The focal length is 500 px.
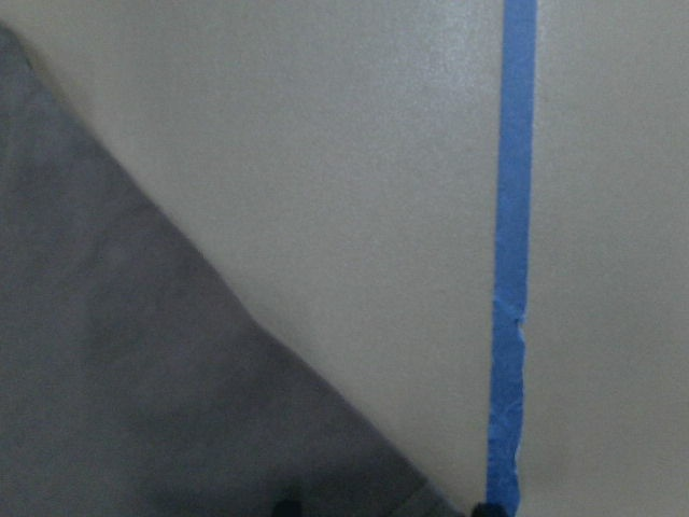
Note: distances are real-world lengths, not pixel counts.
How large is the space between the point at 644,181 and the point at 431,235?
68 mm

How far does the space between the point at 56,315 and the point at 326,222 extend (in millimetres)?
90

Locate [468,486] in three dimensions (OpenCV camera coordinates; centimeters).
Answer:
(3.7, 6.9, 15.0)

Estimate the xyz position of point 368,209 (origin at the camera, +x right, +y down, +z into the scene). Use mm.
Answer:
(7, -15, 156)

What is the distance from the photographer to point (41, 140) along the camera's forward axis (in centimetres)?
16.0

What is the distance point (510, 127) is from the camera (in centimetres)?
15.6

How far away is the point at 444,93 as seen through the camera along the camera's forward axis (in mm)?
157

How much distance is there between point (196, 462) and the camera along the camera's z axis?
15.3 cm

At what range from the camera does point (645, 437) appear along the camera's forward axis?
149mm

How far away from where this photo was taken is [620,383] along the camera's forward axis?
150 mm

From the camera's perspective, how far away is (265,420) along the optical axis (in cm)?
15.2

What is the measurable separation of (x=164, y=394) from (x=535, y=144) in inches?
5.48

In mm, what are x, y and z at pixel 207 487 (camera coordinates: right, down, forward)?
(-42, 71, 152)

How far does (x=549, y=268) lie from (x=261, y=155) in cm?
9.7

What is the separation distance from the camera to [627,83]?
15.5cm

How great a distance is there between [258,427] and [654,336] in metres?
0.123

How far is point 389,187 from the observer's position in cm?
15.6

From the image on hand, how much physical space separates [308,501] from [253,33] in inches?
5.79
